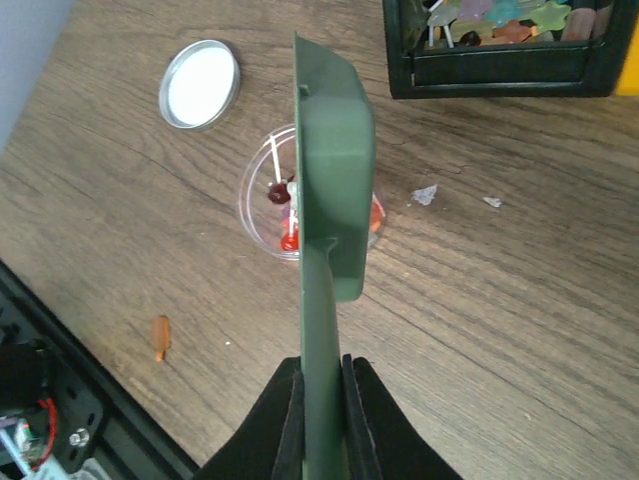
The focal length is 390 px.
depth check: the scoop located at (334, 150) beyond the spot at (502, 245)? True or false?
=> False.
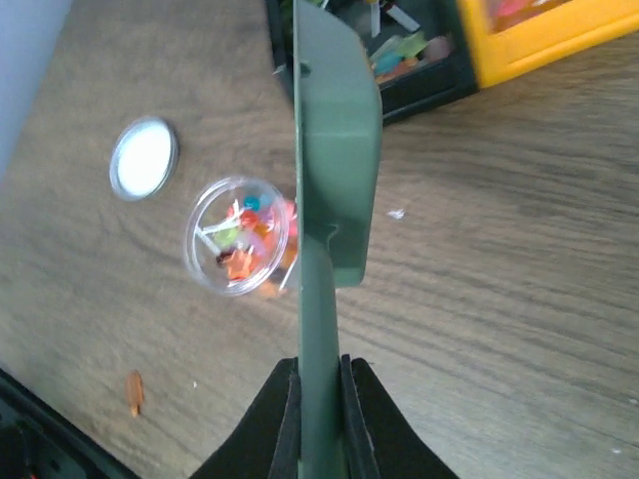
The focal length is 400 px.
depth check: the scoop located at (334, 166) beyond the open jar located at (241, 236)? True or false?
=> False.
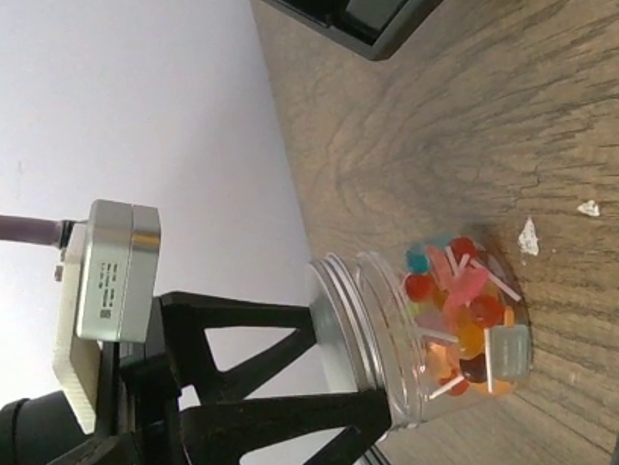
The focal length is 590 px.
depth check: the candies located at (458, 309) beyond the spot at (81, 110)? True or false?
=> False.
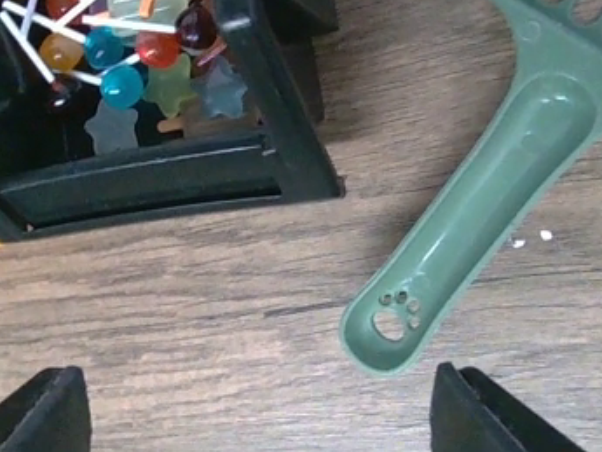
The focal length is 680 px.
depth check: the spot at (110, 316) beyond the green scoop located at (513, 180)? True or false?
=> True.
